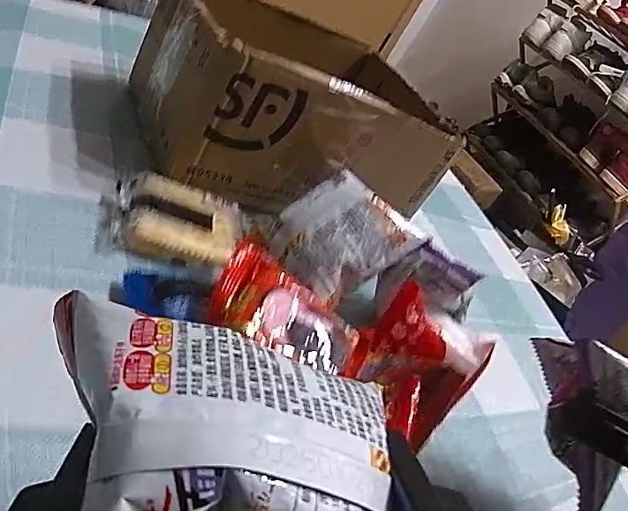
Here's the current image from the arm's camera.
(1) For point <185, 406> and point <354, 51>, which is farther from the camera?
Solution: Point <354, 51>.
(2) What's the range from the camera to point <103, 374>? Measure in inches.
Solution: Roughly 3.6 inches.
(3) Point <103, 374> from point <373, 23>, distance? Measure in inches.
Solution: Roughly 147.2 inches.
